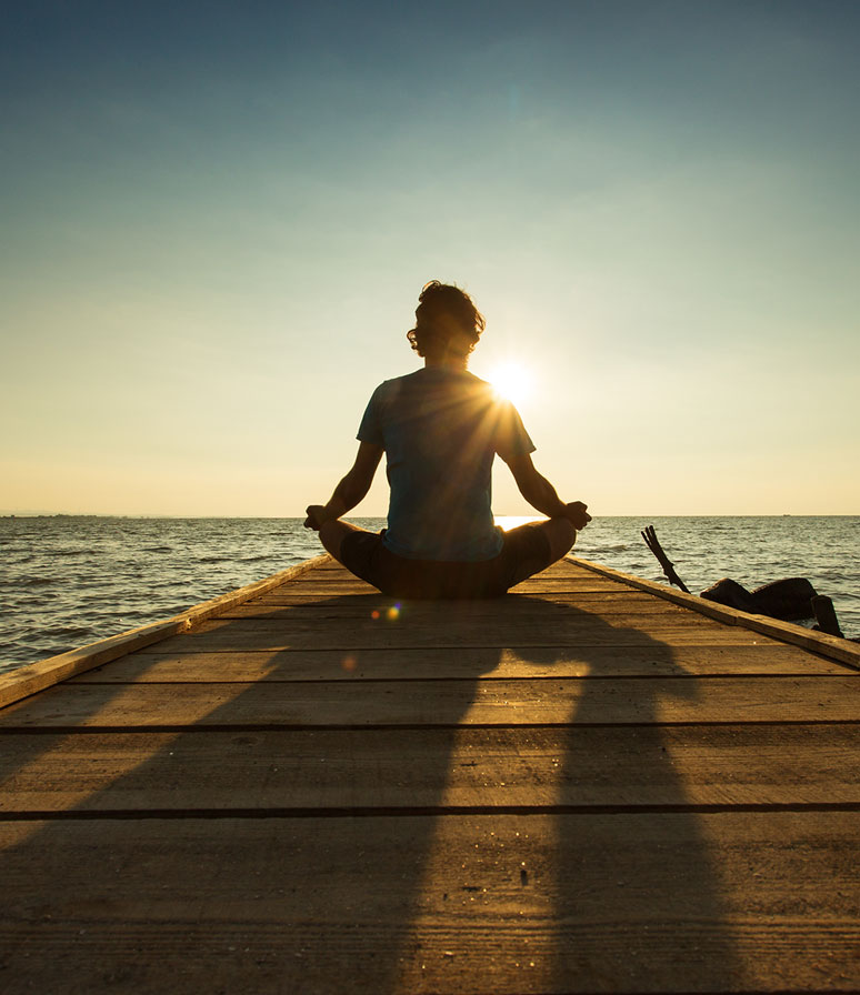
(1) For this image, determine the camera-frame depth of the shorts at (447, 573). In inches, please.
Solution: The depth is 82.8in.
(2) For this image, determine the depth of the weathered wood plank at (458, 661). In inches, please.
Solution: The depth is 58.3in.
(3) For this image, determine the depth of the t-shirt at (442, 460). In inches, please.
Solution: The depth is 81.8in.
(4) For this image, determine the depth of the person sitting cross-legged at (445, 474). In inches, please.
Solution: The depth is 81.7in.
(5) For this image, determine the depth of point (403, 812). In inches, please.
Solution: The depth is 37.8in.
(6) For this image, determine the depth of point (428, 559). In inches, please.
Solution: The depth is 82.1in.
